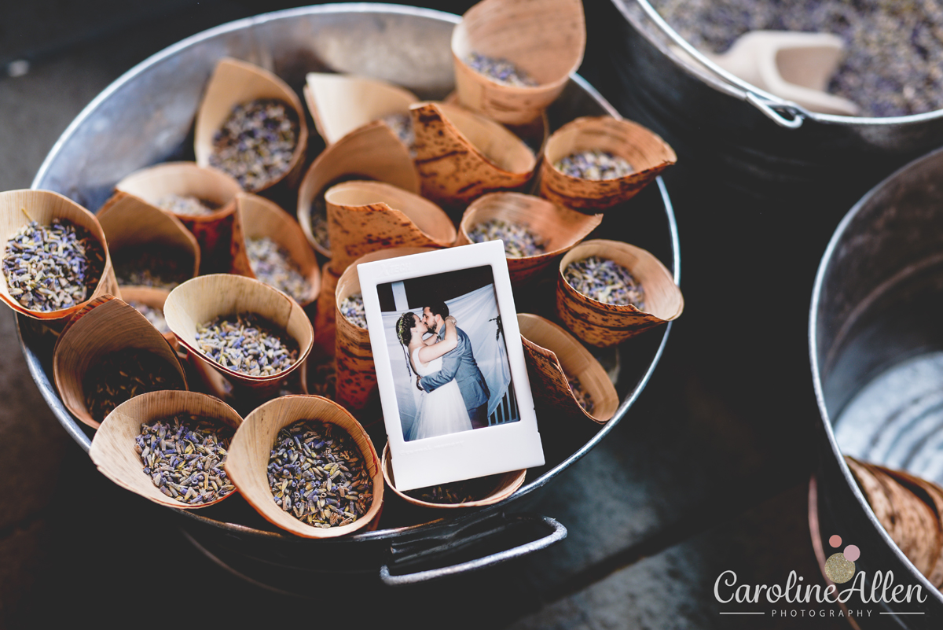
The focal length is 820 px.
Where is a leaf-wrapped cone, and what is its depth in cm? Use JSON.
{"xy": [259, 455], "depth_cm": 29.3}
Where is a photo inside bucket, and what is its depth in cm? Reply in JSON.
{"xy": [448, 354], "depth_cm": 31.0}
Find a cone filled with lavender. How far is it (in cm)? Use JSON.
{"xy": [168, 448], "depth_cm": 30.3}
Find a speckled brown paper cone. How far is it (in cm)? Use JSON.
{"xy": [358, 337], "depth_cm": 30.9}
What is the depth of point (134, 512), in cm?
41.2
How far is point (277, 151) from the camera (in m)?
0.404
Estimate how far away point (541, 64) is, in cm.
40.2
